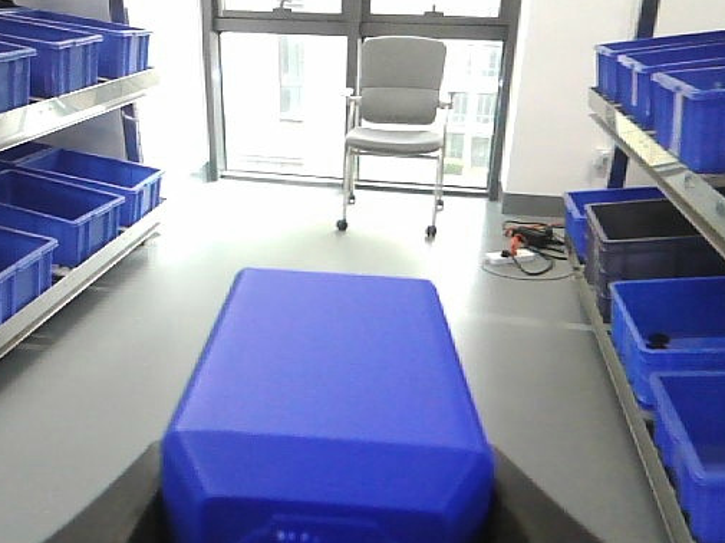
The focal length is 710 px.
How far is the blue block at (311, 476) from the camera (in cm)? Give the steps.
True size ≈ 4.6 cm
Edges: (161, 476), (494, 476)
Apparent size = 494 − 161 = 333 px
Depth = focal length × true size ÷ apparent size = 710 × 4.6 ÷ 333 = 9.8 cm
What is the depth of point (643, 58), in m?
2.02
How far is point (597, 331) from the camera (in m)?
2.07
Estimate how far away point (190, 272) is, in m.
2.92
